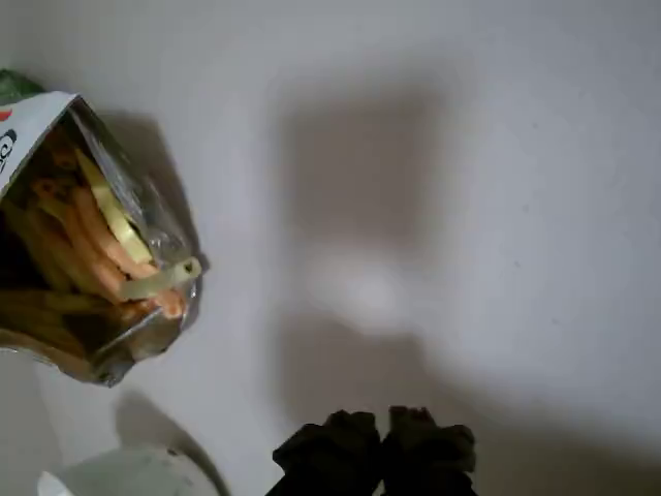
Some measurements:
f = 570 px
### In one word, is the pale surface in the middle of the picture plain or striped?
Plain

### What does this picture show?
A dark gripper is held over a pale surface, with an open snack packet and a white rounded object off to the left.

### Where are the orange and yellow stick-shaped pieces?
In the open packet

### What's the z-distance of the packet seen at 31,124 from the camera? [centimetres] Number only.
12.8

